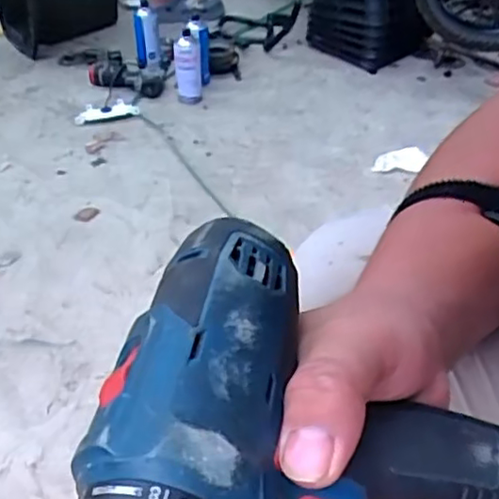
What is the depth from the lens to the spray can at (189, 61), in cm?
149.9
